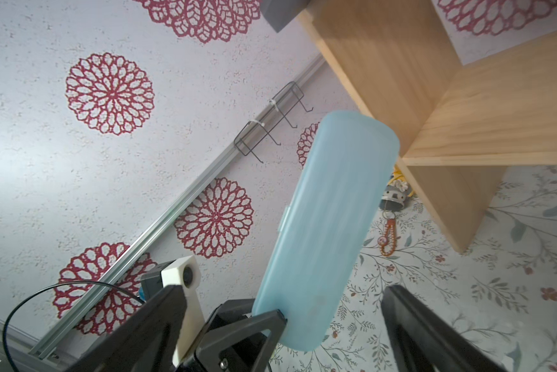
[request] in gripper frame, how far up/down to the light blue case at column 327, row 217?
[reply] down: 3.1 cm
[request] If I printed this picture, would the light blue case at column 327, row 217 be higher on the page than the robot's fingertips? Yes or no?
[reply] yes
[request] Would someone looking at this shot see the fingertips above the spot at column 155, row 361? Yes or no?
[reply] yes
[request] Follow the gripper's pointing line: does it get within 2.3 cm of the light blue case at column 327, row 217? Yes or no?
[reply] no
